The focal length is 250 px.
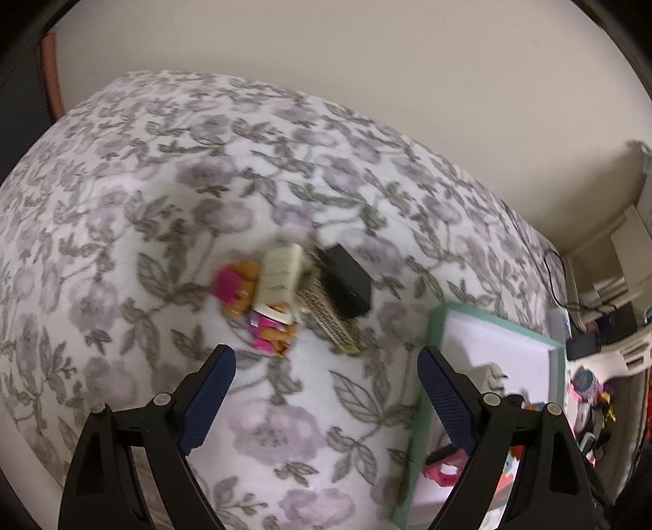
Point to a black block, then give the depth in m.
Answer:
(345, 281), 0.183 m

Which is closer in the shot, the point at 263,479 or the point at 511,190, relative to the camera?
the point at 263,479

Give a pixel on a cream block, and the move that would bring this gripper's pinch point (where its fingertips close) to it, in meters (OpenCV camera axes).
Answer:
(279, 277), offset (-0.031, -0.037, 0.041)

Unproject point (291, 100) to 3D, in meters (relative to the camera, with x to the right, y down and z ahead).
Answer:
(-0.058, -0.314, 0.352)

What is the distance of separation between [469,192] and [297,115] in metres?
0.317

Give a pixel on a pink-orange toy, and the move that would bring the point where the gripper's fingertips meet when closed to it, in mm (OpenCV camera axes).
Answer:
(236,287), offset (-64, -30, 45)

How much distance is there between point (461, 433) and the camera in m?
0.066

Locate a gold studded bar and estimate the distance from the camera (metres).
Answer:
[328,322], 0.181 metres

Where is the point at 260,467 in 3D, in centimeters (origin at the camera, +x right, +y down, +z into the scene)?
(-5.1, 14.8, 15.3)

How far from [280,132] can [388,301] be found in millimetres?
271

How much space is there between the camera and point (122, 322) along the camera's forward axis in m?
0.166

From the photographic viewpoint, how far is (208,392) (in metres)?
0.080

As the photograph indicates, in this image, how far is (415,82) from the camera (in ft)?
1.027

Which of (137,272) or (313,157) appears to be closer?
(137,272)

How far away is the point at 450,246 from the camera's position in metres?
0.294

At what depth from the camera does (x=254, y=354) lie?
7.49 inches

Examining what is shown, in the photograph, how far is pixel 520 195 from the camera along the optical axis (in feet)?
1.318

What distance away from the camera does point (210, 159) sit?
0.252 m

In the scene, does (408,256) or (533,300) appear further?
(533,300)

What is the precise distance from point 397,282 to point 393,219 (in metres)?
0.080

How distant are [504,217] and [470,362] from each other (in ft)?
1.017
